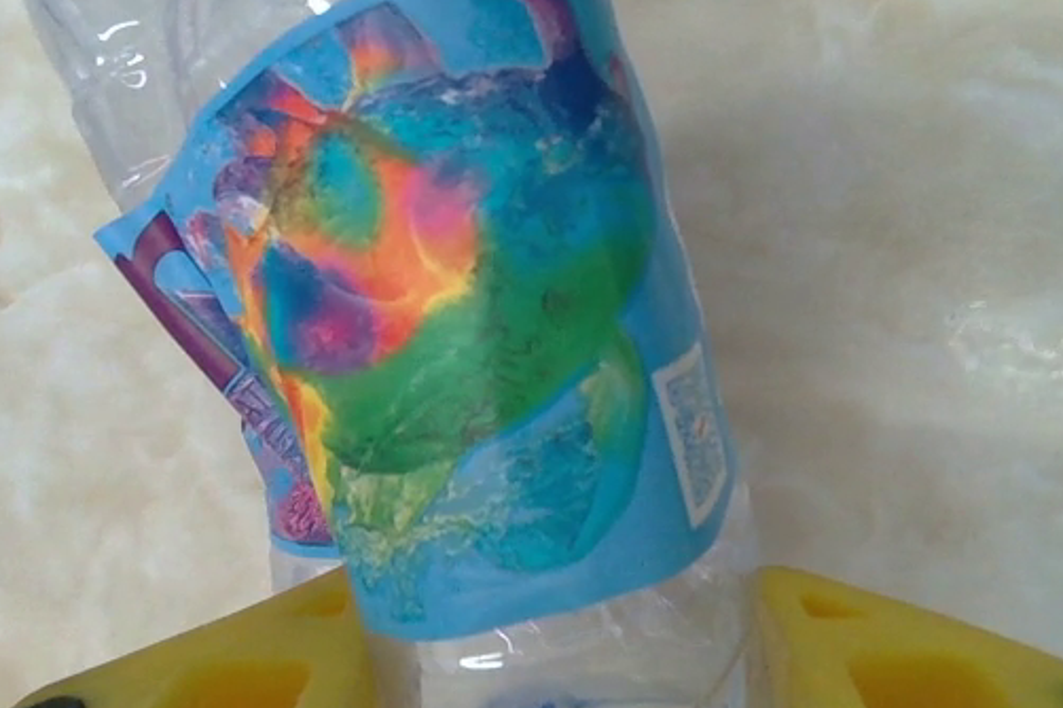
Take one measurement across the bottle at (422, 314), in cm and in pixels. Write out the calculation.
Physical size ≈ 3.7 cm
Edges: (254, 358), (680, 249)
Apparent size = sqrt((680 - 254)^2 + (358 - 249)^2) = 440 px
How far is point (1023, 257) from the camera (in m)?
0.135
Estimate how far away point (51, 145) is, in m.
0.193
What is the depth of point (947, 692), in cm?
7.1
